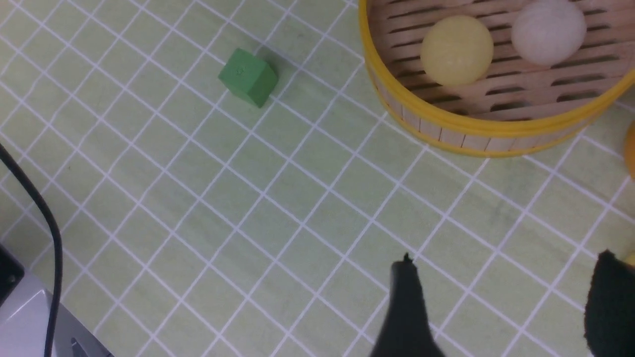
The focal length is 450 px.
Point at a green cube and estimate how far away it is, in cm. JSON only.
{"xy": [248, 77], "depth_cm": 40.3}
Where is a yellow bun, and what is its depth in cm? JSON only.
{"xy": [457, 46], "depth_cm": 34.3}
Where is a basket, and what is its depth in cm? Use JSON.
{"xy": [523, 125], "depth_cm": 31.6}
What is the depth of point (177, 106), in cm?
45.1
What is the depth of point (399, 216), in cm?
38.4
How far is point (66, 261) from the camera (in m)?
0.439
